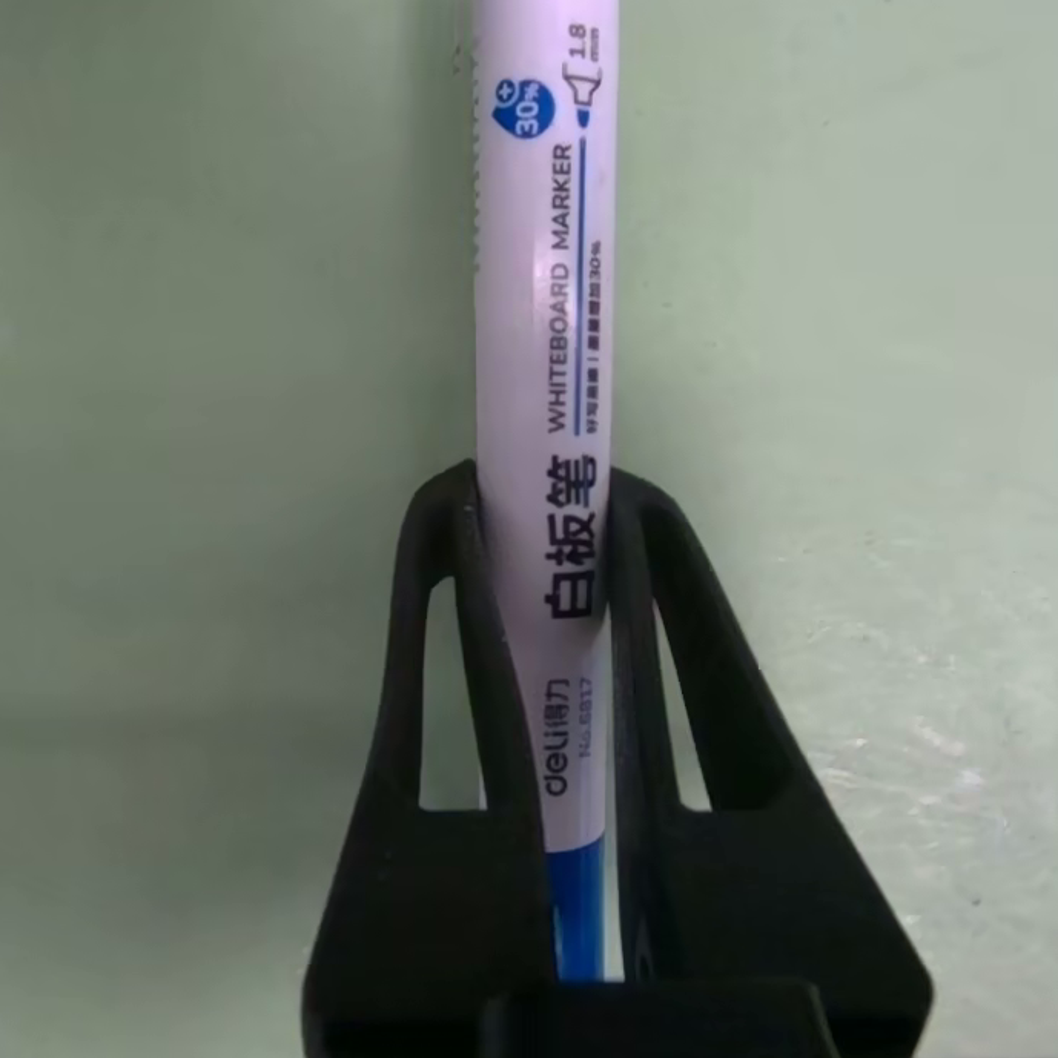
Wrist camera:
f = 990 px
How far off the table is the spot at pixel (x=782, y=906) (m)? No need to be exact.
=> 0.07 m.
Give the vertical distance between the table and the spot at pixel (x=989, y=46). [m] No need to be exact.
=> 0.00 m.
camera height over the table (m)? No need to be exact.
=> 0.14 m.
